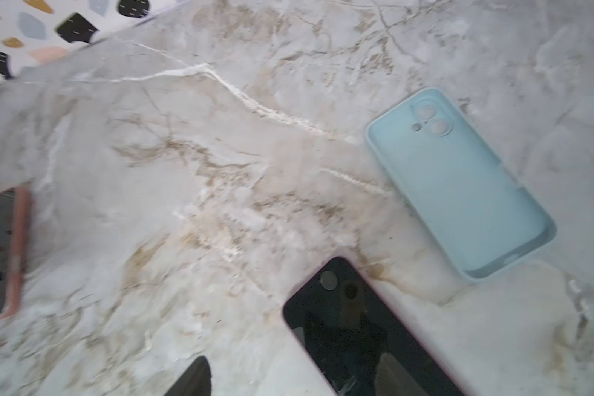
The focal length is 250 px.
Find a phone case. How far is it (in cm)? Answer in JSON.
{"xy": [484, 217], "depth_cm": 20.0}
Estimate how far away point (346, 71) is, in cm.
26.3
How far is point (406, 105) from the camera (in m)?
0.24
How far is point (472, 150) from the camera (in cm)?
21.5
